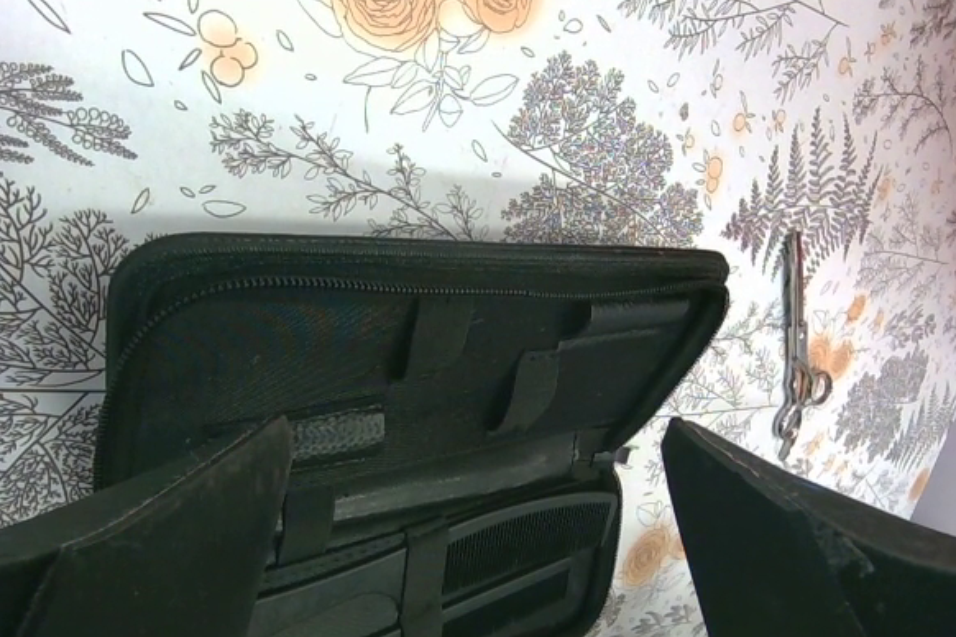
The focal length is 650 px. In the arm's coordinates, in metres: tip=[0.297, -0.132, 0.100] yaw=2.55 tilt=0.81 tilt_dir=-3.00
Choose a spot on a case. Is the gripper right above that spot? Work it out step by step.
Case: at (460, 386)
Spot straight below the gripper: (369, 366)
Error right in the image ≈ 0.036 m
Error up in the image ≈ -0.017 m
Image right, in the arm's axes = (cos(yaw), sin(yaw)) = (cos(2.55), sin(2.55)) = (-0.830, 0.558)
Image up, in the arm's axes = (-sin(yaw), cos(yaw)) = (-0.558, -0.830)
Move = error right × image right + error up × image up = 0.036 × (-0.830, 0.558) + (-0.017) × (-0.558, -0.830) = (-0.020, 0.034) m
Goal = tip + move = (0.297, -0.132) + (-0.020, 0.034) = (0.277, -0.098) m
Length of the move = √((-0.020)² + 0.034²) = 0.039 m
Lined up (within 0.02 m)? 0.039 ≥ 0.02, so no
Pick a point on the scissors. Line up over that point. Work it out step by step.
Scissors: at (808, 386)
Spot straight below the gripper: (369, 366)
Error right in the image ≈ 0.327 m
Error up in the image ≈ -0.101 m
Image right, in the arm's axes = (cos(yaw), sin(yaw)) = (cos(2.55), sin(2.55)) = (-0.830, 0.558)
Image up, in the arm's axes = (-sin(yaw), cos(yaw)) = (-0.558, -0.830)
Move = error right × image right + error up × image up = 0.327 × (-0.830, 0.558) + (-0.101) × (-0.558, -0.830) = (-0.215, 0.266) m
Goal = tip + move = (0.297, -0.132) + (-0.215, 0.266) = (0.082, 0.134) m
Length of the move = √((-0.215)² + 0.266²) = 0.342 m
Already lined up (within 0.02 m)? 0.342 ≥ 0.02, so no
